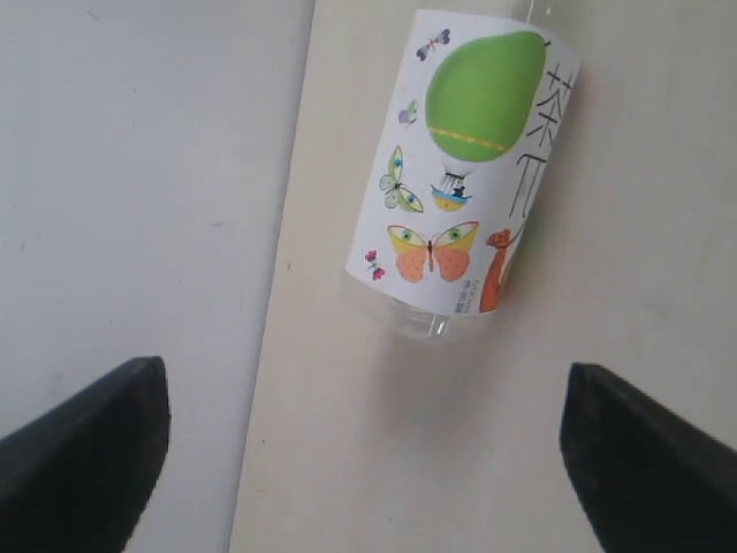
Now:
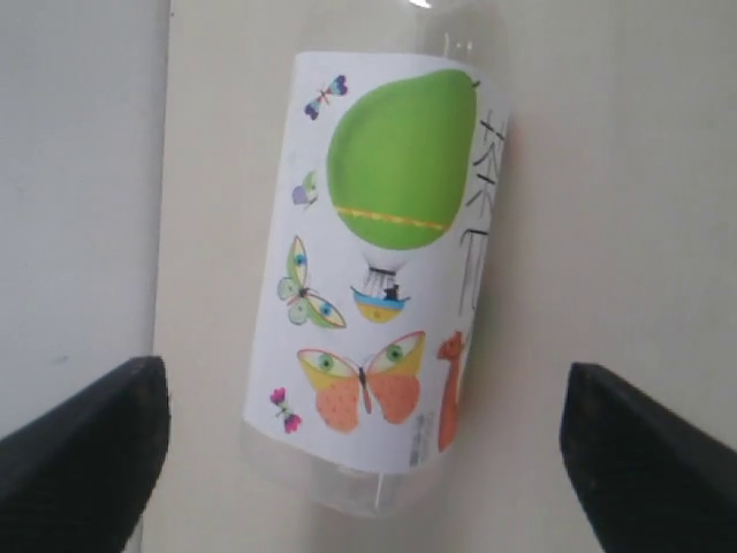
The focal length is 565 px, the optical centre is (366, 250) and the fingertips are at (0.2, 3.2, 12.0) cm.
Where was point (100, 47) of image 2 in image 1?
out of view
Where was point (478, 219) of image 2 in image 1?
[537, 148]
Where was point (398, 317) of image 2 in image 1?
[461, 209]
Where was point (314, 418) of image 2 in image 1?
[394, 272]
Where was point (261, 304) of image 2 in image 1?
[367, 192]
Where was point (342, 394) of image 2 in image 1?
[414, 257]
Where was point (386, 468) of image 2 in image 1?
[438, 310]
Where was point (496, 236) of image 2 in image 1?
[555, 164]
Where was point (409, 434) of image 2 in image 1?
[457, 291]
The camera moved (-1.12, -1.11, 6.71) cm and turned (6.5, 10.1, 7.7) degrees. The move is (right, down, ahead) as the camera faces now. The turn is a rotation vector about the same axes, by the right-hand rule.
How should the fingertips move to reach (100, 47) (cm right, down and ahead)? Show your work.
Match in image 1: out of view, so can't triangulate
Depth by eye ≈ 25.3 cm
Right of the camera ≈ -11.7 cm
Down from the camera ≈ -9.0 cm
Offset = (right, down, depth) - fingertips = (-11.7, -9.0, 25.3) - (0.2, 3.2, 12.0) = (-11.9, -12.2, 13.3) cm
Would closing now pinch that exact spot? no
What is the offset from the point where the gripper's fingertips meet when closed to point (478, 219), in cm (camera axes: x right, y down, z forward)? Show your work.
Match in image 1: (537, 148)
Lens distortion: small
With the camera's turn undone = (537, 148) rotated by (-6.5, -10.1, -7.7) degrees = (421, 201)
Parallax in x = 421 - 478 = -57 px
Pixels from centre = 421 - 366 = 55 px
Depth = (focal length × move right - pixels from centre × move ahead) / parallax = (565 × (-1.12) - 55 × 6.71) / (-57) = (-632.8 - 369.05) / (-57) = -1001.85 / (-57) = 17.6 cm
Right of the camera = (x - centre x) × depth / focal length = (478 - 366) × 17.6 / 565 = 3.5 cm
Down from the camera = (y - centre y) × depth / focal length = (219 - 250) × 17.6 / 565 = -1.0 cm
Offset = (right, down, depth) - fingertips = (3.5, -1.0, 17.6) - (0.2, 3.2, 12.0) = (3.3, -4.2, 5.6) cm
Would closing now pinch that exact spot? no
